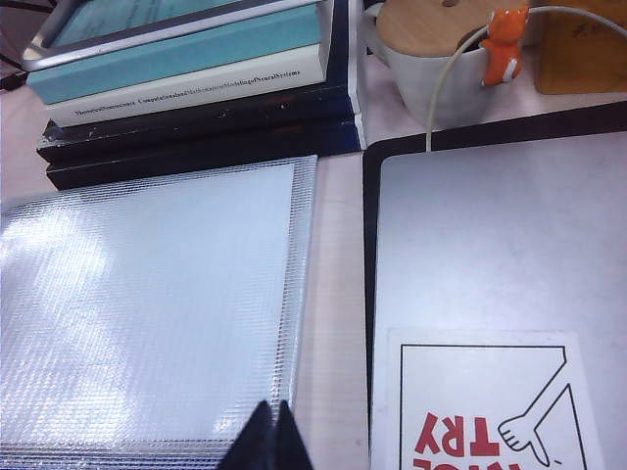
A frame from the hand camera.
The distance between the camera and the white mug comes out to 32.1 centimetres.
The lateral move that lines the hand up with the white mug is 10.8 centimetres to the right.
